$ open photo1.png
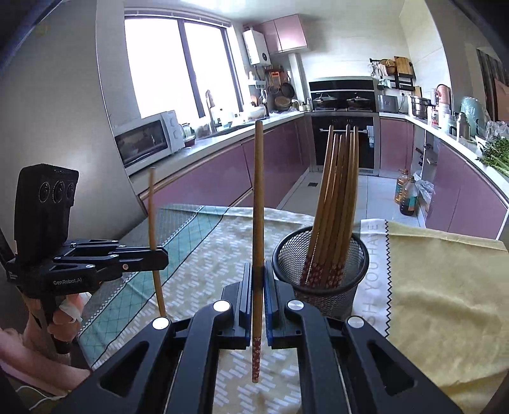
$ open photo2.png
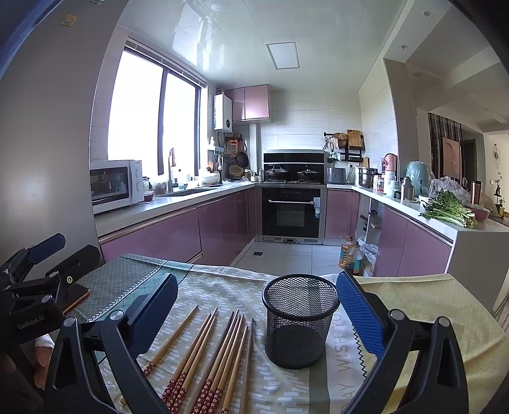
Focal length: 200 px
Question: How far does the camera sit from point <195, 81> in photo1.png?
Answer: 147.6 centimeters

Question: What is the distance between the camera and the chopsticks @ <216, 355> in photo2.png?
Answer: 21.1 centimeters

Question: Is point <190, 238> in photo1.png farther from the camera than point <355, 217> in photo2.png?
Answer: no

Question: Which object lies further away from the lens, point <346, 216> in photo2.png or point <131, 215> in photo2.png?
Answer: point <346, 216> in photo2.png

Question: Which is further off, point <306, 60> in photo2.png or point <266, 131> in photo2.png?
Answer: point <266, 131> in photo2.png

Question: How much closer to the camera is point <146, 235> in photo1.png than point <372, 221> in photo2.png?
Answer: 107.2 centimeters

